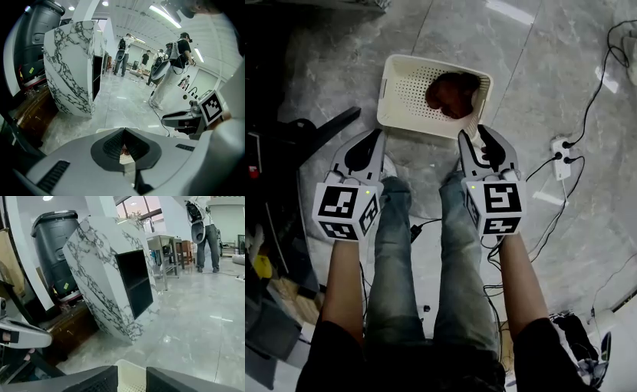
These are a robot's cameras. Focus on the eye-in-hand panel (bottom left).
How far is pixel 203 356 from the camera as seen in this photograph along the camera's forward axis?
398mm

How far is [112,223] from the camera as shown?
52.4 centimetres

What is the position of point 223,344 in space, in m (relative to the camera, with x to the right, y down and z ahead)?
(0.631, 0.283, 0.397)

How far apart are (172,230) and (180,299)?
498.1 cm

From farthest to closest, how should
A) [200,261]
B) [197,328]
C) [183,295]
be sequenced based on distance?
[200,261], [183,295], [197,328]

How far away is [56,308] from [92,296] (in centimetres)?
48.3

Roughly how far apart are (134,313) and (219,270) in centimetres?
241.4

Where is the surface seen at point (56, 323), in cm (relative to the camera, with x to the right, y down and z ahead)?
(-56.0, 22.0, 75.9)

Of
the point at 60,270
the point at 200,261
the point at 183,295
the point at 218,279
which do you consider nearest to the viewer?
the point at 60,270

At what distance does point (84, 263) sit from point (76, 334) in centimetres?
62.1

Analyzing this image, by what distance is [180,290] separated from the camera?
4.171 feet

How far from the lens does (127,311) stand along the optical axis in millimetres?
620

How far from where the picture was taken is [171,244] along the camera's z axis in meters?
1.703

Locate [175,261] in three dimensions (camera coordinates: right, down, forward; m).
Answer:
(0.997, -0.659, 1.818)

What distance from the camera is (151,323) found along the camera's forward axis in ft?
2.740

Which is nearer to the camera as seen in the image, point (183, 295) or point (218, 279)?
point (183, 295)

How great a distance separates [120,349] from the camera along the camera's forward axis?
66.8 cm

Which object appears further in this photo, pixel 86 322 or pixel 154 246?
pixel 154 246

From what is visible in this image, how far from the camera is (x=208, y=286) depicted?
1.155m

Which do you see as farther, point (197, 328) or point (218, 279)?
point (218, 279)

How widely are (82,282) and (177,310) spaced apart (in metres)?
0.872

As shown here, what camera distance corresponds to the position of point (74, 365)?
632 millimetres

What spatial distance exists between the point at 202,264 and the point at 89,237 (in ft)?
7.462
